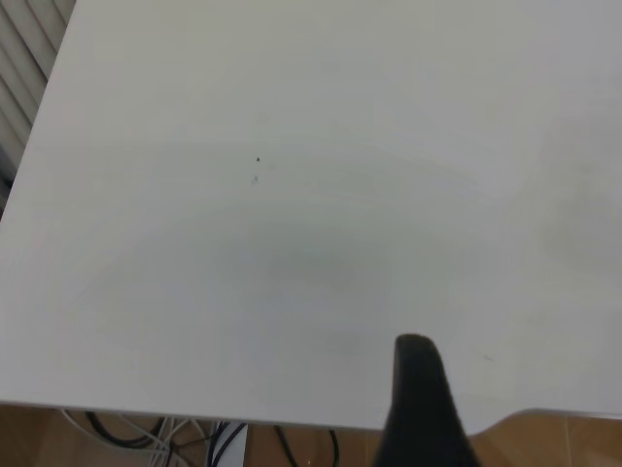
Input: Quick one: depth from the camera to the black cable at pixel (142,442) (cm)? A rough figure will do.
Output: 156 cm
